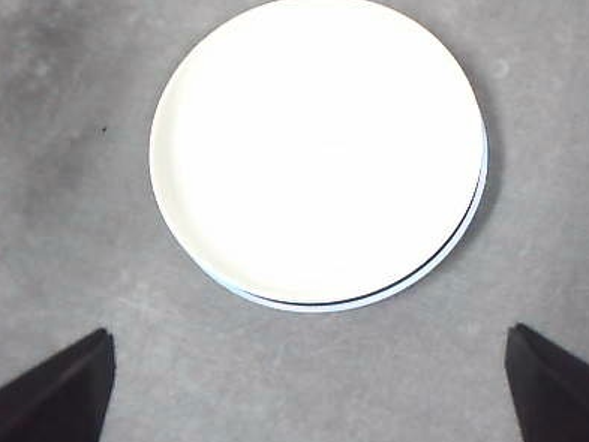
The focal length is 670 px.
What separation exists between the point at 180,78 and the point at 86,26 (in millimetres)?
107

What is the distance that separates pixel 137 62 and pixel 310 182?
170 millimetres

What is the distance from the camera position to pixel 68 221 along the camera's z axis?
45.5 cm

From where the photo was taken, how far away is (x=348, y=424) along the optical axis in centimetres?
37.5

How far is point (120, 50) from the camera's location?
0.50 meters

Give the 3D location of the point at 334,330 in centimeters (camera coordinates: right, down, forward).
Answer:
(2.4, 6.4, 39.7)

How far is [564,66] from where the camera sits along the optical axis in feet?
1.43

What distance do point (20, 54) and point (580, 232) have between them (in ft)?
1.37

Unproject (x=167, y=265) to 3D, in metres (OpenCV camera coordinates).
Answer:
(-0.081, 0.028, 0.432)

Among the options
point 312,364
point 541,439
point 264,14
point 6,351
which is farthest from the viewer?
point 264,14

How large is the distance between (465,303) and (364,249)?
0.07m

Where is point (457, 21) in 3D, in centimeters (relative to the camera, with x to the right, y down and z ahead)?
(11.4, -13.9, 46.4)

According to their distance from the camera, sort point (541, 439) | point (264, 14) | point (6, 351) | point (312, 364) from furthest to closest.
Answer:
1. point (264, 14)
2. point (6, 351)
3. point (312, 364)
4. point (541, 439)

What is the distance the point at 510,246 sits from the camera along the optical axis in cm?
39.6

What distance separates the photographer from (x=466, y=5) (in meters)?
0.47

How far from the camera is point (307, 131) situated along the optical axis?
44.6 cm

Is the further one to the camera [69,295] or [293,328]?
[69,295]

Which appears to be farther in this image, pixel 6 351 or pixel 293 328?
pixel 6 351

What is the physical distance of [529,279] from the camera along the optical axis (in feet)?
1.27

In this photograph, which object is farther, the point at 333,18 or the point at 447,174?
the point at 333,18

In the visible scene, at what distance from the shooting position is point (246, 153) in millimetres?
445

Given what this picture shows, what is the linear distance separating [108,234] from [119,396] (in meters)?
0.10

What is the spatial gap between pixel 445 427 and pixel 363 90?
21.8 cm
